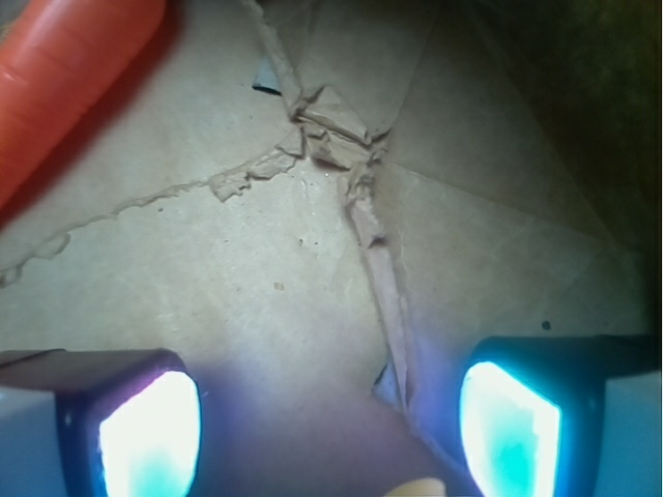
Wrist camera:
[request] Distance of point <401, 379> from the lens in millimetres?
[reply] 74 millimeters
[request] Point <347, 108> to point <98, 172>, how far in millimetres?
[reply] 64 millimeters
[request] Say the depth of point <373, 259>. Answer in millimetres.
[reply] 79 millimeters
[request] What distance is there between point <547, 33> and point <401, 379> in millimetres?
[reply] 91 millimeters
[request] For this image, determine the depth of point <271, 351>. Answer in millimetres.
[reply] 76 millimeters
